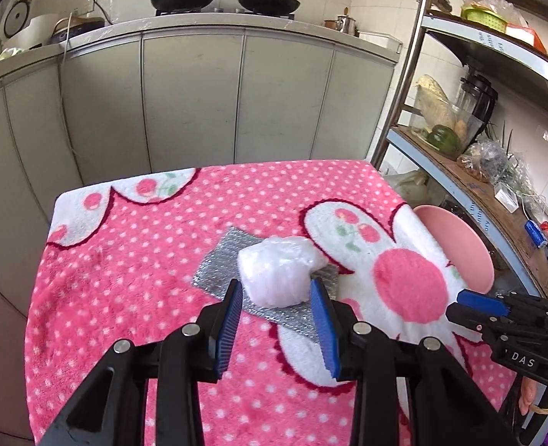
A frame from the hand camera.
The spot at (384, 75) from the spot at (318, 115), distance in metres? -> 0.44m
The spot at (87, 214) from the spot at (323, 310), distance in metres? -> 0.30m
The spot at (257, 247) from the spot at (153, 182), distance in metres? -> 0.20m
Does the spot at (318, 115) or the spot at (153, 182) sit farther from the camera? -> the spot at (318, 115)
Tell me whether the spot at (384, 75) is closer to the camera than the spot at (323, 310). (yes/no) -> no
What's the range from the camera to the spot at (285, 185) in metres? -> 0.33m
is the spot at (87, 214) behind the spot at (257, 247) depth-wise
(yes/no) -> yes
